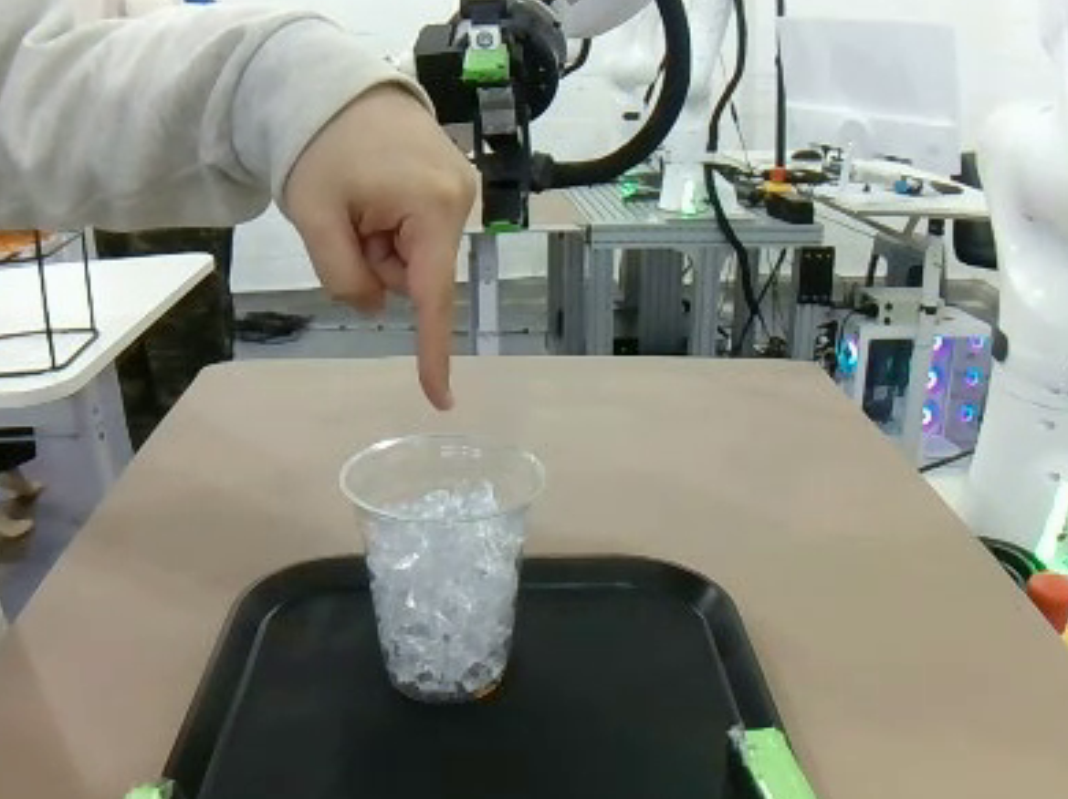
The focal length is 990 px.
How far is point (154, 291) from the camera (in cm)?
116.0
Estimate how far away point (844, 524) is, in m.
0.616
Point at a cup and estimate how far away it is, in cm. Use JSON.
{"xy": [455, 559], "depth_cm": 41.7}
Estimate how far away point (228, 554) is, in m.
0.599
